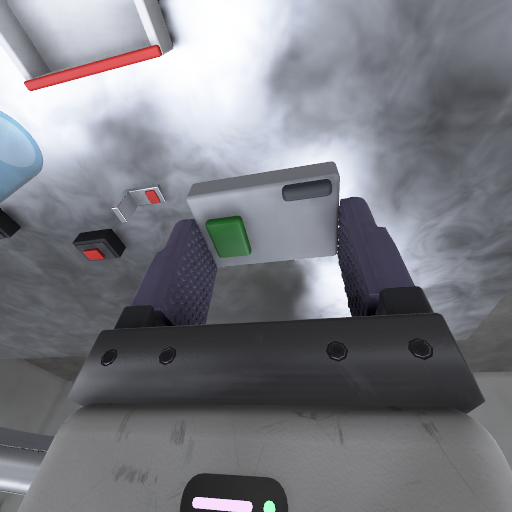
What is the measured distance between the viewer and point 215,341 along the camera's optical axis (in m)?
0.067

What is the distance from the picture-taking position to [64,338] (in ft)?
2.379

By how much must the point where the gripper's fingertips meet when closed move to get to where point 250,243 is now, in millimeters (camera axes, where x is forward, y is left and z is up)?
(0, 10, -3)

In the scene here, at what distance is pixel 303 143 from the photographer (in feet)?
0.976

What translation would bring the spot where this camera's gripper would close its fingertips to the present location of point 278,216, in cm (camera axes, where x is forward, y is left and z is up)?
(-1.3, -0.3, 0.9)

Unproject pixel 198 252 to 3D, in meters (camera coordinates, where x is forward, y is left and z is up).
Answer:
(0.124, 0.028, 0.002)

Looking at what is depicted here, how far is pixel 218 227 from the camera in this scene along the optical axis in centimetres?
11.8

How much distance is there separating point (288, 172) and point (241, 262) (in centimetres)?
5.6

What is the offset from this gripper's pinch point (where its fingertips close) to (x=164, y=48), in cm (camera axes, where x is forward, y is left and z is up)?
(8.8, 8.6, 17.0)

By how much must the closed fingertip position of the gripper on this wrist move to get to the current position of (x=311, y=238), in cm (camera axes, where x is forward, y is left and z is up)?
(-0.4, -2.1, 0.0)

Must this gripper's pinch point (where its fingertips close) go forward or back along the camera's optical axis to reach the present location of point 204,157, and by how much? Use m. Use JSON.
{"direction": "forward", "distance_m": 0.185}

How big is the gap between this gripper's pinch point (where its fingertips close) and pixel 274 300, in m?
0.419

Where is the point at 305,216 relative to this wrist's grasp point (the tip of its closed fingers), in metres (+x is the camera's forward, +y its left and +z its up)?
(-0.014, -0.016, 0.009)

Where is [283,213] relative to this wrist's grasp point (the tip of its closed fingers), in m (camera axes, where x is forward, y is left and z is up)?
(-0.014, -0.005, 0.010)

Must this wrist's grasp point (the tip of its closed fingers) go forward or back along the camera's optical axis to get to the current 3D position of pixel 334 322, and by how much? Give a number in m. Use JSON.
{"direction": "back", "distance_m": 0.067}

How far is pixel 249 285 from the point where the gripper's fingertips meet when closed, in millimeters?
378

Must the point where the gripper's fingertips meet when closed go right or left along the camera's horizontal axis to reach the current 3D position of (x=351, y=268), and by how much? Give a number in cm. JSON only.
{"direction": "right", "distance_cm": 2.9}

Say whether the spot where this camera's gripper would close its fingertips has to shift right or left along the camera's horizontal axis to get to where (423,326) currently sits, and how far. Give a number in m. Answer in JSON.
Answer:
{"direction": "right", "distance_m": 0.032}

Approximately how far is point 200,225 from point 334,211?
6.4 cm

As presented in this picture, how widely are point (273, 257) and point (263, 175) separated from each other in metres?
0.045
